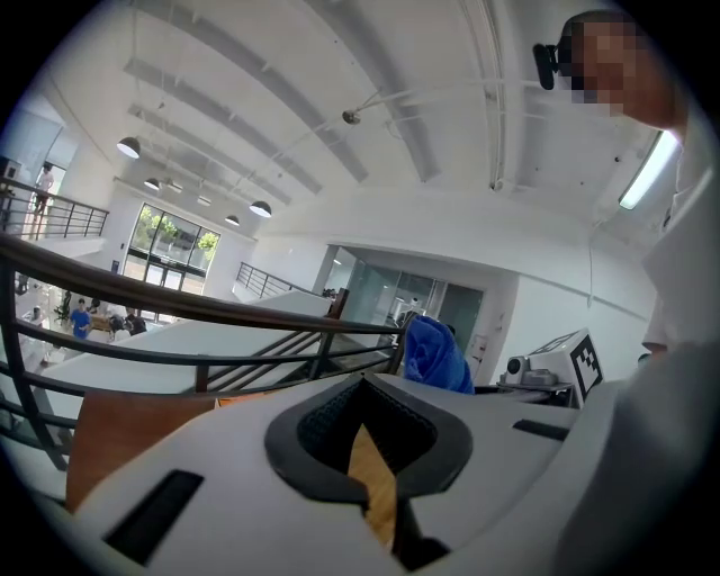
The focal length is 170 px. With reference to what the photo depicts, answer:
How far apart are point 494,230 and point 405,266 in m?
2.61

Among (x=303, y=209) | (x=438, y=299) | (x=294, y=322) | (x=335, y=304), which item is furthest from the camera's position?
(x=303, y=209)

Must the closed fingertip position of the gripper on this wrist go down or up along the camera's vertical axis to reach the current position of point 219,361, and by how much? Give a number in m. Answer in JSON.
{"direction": "down", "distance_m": 0.214}

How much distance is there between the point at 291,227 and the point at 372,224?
2876mm

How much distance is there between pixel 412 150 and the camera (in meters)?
2.06

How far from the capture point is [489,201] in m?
2.02

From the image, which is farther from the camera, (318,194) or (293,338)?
(318,194)

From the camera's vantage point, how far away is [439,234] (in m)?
2.36

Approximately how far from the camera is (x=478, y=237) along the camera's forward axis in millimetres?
2036

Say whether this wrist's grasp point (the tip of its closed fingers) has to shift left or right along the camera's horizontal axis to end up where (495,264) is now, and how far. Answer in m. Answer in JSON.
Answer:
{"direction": "right", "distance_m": 1.754}

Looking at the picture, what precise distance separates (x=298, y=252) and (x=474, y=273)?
441.6 cm

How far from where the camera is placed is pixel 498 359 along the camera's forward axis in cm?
159.5

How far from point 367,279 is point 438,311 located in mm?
2289

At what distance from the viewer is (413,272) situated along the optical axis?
432.4cm

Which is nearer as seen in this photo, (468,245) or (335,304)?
(468,245)

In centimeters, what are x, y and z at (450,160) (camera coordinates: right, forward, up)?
(140.1, 206.0, 201.5)

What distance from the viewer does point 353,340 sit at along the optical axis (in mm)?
4689

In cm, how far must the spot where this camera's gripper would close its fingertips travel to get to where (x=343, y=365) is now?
327.8

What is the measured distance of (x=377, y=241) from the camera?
2940 mm

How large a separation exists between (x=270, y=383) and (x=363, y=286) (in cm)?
369.6

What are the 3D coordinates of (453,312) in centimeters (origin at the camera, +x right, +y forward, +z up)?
(219.8, 365.9, -50.0)

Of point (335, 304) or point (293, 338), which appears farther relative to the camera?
point (335, 304)

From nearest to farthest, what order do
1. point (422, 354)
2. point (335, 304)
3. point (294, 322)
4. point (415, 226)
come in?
point (422, 354)
point (294, 322)
point (415, 226)
point (335, 304)

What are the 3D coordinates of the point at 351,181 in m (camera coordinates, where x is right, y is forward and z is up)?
(-0.182, 3.493, 2.493)

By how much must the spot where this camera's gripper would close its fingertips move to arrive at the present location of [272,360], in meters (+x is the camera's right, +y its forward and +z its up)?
(-0.406, 0.593, -0.268)

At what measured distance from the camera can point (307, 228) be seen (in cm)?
424.2

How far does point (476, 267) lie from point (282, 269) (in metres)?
4.57
